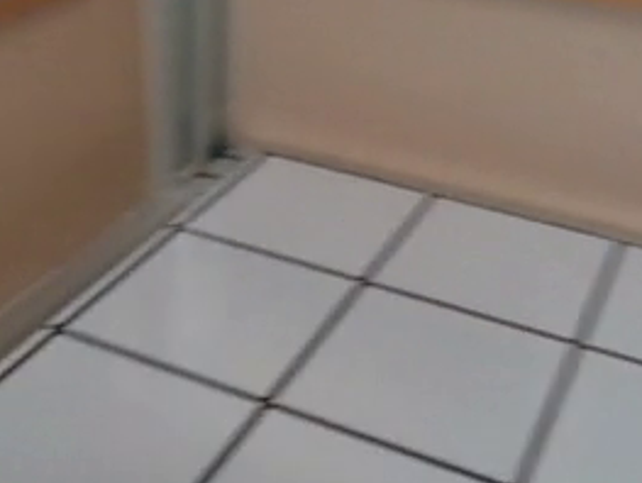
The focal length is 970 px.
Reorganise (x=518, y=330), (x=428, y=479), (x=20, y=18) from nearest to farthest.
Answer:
(x=428, y=479) < (x=518, y=330) < (x=20, y=18)

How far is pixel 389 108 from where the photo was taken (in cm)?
57.8

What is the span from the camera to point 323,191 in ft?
1.74

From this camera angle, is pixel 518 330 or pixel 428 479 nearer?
pixel 428 479

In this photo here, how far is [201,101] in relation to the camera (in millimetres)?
604

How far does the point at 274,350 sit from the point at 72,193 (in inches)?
7.07

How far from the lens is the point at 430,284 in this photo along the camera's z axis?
45.6 cm

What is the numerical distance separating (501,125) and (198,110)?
184 millimetres

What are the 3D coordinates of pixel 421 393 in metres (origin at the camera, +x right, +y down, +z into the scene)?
(0.040, 0.061, 0.384)

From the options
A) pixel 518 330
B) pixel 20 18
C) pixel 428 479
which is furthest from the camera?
pixel 20 18

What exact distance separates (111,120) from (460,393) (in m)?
0.27

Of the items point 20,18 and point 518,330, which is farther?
point 20,18

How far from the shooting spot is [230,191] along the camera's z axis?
52.4 centimetres

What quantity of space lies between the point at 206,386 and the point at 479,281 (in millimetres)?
150

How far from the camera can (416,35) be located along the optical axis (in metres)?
0.55

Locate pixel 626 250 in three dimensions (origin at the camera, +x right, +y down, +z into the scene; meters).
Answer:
(0.152, 0.005, 0.495)

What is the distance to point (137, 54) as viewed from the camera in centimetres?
56.4

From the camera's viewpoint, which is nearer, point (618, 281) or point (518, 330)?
point (518, 330)

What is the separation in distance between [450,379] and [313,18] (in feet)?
0.86

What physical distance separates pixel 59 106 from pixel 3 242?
3.12 inches

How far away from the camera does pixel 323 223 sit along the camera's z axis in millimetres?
500

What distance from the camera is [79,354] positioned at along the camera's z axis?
1.288ft

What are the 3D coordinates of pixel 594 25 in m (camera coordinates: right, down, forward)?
(0.137, -0.108, 0.510)
